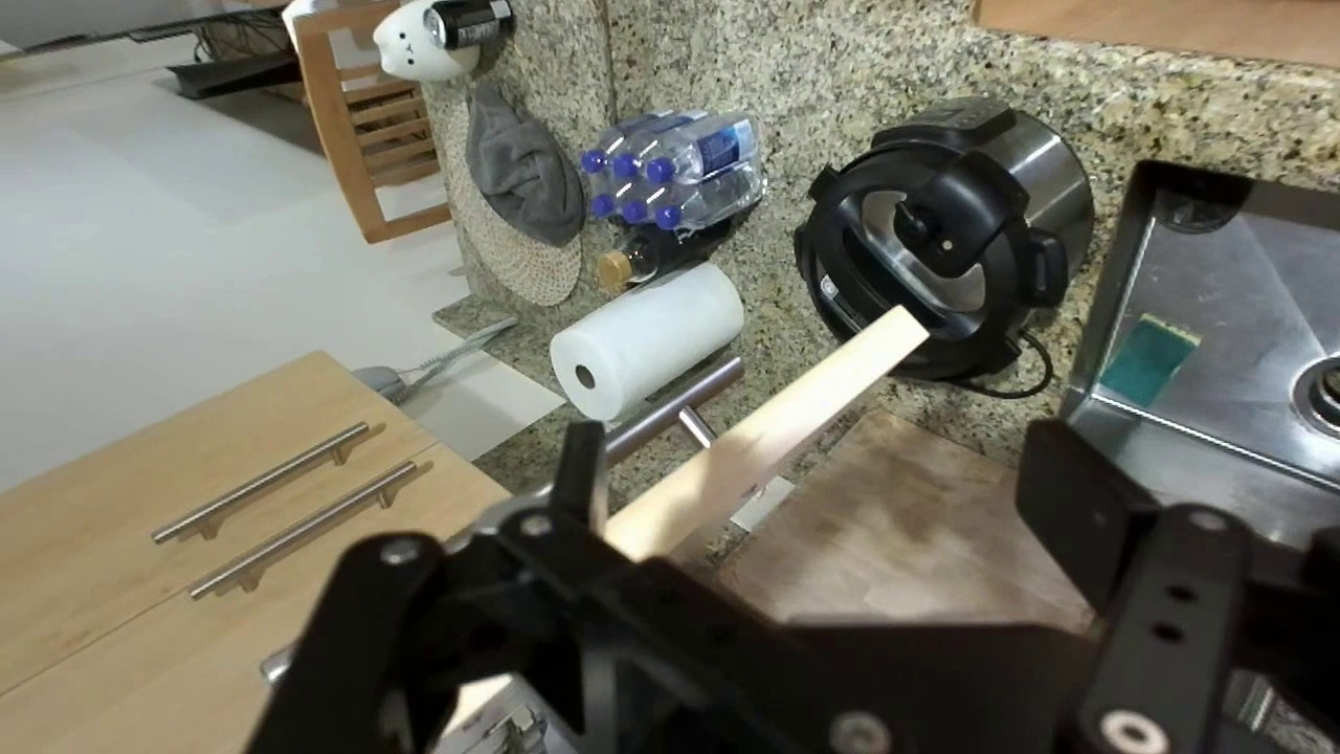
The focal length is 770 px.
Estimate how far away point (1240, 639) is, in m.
0.10
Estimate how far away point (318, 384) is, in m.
0.90
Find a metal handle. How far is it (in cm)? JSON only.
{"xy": [193, 522], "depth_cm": 68.3}
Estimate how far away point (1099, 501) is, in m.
0.13
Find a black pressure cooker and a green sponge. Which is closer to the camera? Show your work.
Black pressure cooker: pixel (946, 231), depth ~ 66.5 cm
Green sponge: pixel (1156, 349), depth ~ 98.3 cm
Depths: 66.5 < 98.3
Closer to the camera: black pressure cooker
